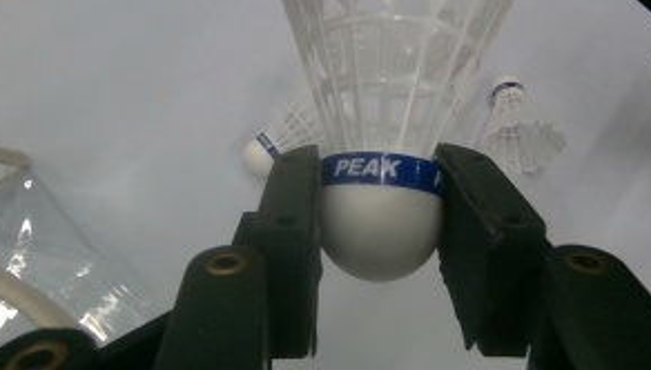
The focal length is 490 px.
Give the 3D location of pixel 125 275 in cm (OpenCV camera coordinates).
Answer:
(-12.2, 5.5, 30.0)

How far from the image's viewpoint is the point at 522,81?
42.3 cm

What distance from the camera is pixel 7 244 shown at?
29.0cm

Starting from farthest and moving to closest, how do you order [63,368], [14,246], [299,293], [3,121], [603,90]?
[603,90] > [3,121] > [14,246] > [299,293] > [63,368]

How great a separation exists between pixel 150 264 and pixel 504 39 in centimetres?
35.3

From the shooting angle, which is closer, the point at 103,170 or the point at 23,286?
the point at 23,286

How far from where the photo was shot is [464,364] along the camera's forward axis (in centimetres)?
33.2

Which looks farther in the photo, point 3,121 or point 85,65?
point 85,65

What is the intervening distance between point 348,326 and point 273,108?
0.163m

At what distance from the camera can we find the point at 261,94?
360 millimetres

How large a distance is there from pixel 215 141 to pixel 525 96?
0.824 ft

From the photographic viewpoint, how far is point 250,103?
355 mm

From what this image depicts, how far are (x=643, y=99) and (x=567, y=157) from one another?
0.119m

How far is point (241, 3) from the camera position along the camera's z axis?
0.381 m

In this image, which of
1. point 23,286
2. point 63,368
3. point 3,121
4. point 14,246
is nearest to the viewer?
point 63,368

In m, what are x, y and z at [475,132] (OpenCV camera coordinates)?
(0.124, -0.044, 0.396)

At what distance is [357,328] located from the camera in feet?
1.060

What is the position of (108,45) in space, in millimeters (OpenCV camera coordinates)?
(-156, -100, 343)

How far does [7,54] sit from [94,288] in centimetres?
17.2

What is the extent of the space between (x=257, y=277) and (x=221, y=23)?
33.9cm

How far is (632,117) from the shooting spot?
0.438m

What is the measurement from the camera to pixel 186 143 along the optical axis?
0.335 m

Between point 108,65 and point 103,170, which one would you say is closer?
point 103,170
